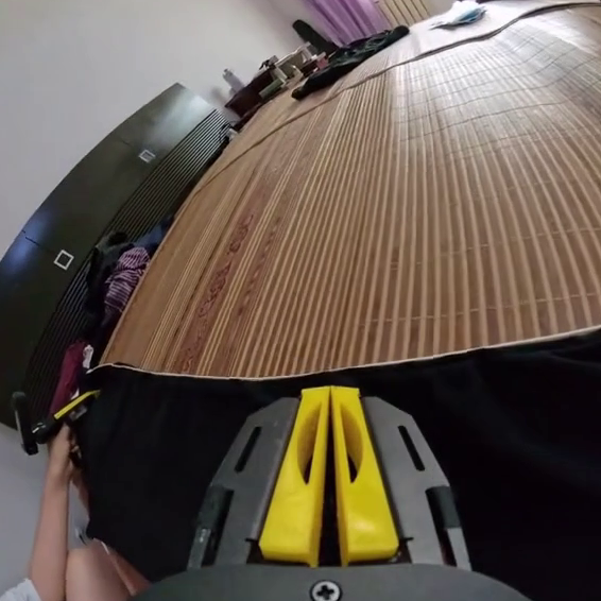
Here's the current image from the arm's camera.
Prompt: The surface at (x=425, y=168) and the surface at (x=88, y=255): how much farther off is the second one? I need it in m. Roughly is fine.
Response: 1.09 metres behind.

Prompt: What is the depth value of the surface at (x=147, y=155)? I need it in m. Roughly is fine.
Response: Estimated at 1.81 metres.

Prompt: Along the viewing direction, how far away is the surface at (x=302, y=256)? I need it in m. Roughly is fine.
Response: Somewhere near 0.42 metres.

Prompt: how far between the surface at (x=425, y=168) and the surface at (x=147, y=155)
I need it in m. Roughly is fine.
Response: My estimate is 2.05 metres.

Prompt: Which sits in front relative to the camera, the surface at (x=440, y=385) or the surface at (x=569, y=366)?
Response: The surface at (x=569, y=366) is nearer.

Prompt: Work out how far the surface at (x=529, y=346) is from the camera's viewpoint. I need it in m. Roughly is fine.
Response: 0.16 metres.

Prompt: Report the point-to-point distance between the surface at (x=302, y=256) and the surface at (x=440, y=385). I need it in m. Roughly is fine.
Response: Estimated: 0.28 metres.

